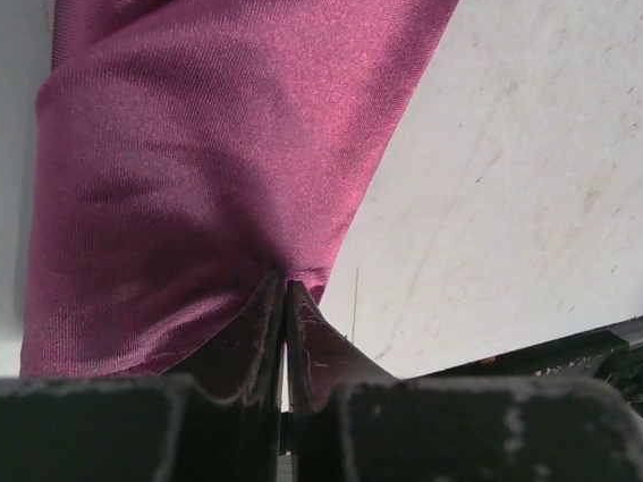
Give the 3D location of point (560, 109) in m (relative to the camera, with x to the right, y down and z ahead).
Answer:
(0.097, -0.054, 0.203)

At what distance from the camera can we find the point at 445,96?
16.3 centimetres

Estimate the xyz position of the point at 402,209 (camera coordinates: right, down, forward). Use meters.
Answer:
(0.029, -0.012, 0.181)

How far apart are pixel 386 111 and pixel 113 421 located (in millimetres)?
123

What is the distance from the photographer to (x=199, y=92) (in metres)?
0.11

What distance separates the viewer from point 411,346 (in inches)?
9.40

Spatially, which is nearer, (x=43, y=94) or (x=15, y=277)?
(x=43, y=94)

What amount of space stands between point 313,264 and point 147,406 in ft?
0.40

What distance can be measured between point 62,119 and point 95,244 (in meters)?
0.03

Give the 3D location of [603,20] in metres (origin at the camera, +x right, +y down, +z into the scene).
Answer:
(0.106, -0.083, 0.189)

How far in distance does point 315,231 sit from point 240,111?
4.6 centimetres

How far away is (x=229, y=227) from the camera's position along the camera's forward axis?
0.427ft

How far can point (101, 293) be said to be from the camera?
116 mm

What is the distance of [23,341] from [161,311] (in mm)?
34

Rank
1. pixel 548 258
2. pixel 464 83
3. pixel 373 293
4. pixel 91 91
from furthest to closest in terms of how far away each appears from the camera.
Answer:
1. pixel 548 258
2. pixel 373 293
3. pixel 464 83
4. pixel 91 91

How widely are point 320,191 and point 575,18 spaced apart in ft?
0.39

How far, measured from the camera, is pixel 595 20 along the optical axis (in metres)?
0.19

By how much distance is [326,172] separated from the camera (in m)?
0.14

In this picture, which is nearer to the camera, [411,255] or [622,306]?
[411,255]

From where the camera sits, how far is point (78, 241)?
0.11 meters

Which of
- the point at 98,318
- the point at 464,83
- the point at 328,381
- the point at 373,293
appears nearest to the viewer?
the point at 328,381

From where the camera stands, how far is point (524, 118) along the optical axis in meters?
0.19

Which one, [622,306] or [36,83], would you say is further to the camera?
[622,306]
